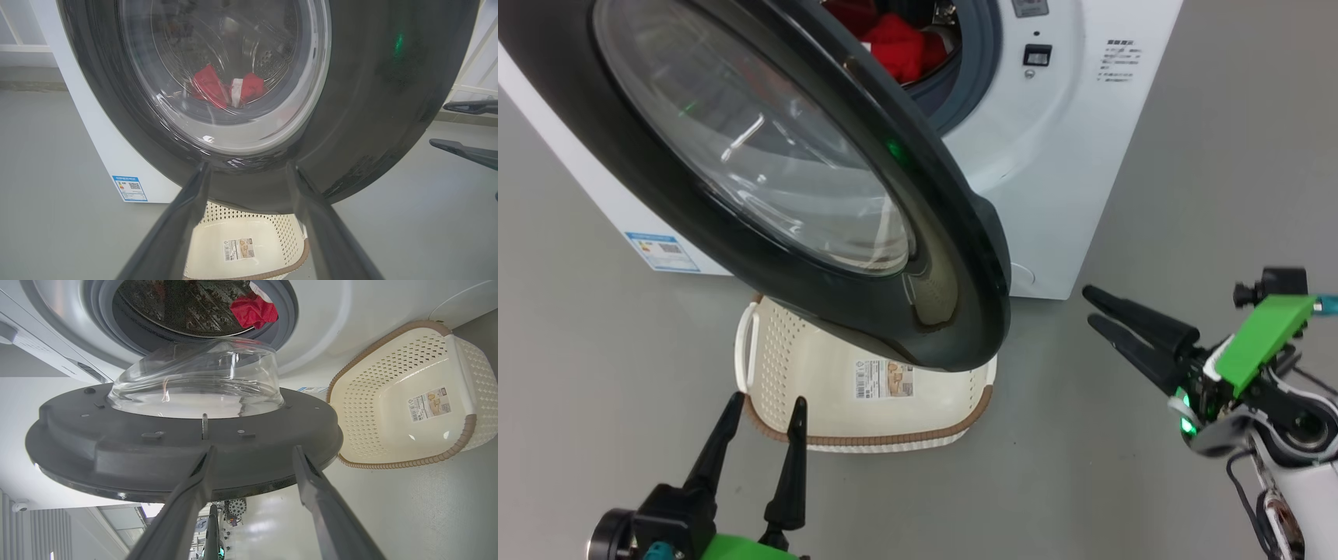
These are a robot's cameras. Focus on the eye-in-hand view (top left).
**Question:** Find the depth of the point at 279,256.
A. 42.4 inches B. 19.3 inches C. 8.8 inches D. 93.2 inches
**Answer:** B. 19.3 inches

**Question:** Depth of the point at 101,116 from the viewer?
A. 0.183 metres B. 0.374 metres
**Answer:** B. 0.374 metres

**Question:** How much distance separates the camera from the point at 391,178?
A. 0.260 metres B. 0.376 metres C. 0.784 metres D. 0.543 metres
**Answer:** C. 0.784 metres

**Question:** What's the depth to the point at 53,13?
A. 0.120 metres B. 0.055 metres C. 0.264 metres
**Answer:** C. 0.264 metres

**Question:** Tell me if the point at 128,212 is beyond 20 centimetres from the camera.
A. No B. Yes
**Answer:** B. Yes

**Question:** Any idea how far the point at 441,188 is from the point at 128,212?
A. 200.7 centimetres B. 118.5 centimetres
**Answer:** B. 118.5 centimetres

